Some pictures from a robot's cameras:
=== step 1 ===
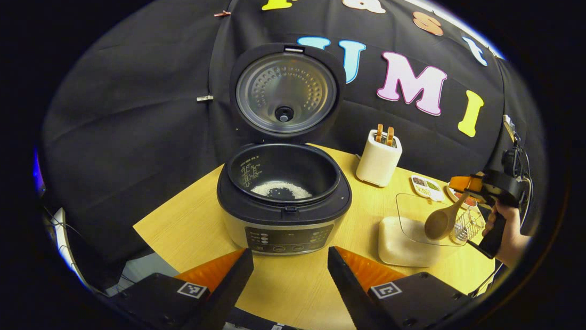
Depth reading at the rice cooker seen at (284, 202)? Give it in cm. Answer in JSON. {"answer_cm": 22.8}
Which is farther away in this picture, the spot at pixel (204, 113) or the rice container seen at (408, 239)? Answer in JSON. {"answer": "spot at pixel (204, 113)"}
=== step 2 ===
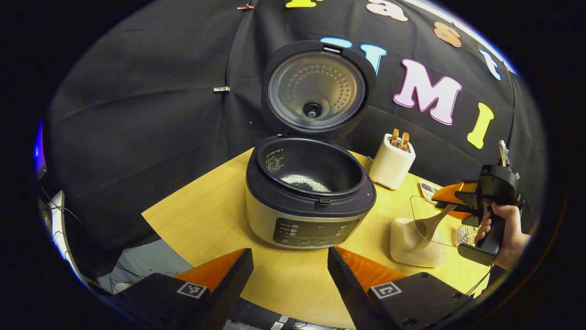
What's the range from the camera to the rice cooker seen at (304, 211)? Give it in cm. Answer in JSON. {"answer_cm": 21.6}
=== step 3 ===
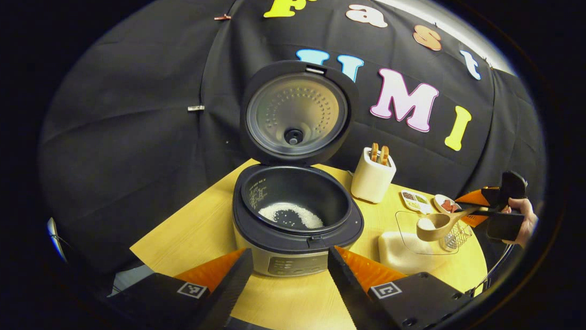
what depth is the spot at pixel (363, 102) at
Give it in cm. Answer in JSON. {"answer_cm": 68.7}
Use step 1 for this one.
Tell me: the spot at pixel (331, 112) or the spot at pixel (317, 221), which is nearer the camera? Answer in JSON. {"answer": "spot at pixel (317, 221)"}
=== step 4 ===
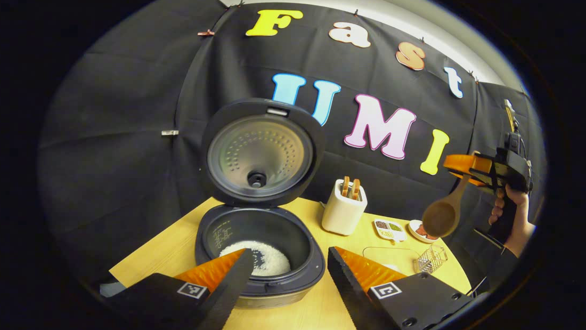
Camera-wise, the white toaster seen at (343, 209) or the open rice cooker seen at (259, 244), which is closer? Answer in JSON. {"answer": "open rice cooker"}
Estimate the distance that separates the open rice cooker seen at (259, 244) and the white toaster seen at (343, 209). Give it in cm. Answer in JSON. {"answer_cm": 29.7}
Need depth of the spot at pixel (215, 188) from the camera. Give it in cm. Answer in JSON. {"answer_cm": 31.4}
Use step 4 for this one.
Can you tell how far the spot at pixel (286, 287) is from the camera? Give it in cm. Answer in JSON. {"answer_cm": 18.9}
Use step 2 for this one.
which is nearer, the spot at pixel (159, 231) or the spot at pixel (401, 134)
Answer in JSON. {"answer": "spot at pixel (159, 231)"}
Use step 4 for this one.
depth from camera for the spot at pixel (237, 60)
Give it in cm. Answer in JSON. {"answer_cm": 70.3}
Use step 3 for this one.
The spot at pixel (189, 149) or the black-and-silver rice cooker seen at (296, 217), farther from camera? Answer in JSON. {"answer": "spot at pixel (189, 149)"}
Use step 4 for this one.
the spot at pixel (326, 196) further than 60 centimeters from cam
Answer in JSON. {"answer": true}
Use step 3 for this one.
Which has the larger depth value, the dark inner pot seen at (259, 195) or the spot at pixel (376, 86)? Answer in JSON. {"answer": "spot at pixel (376, 86)"}
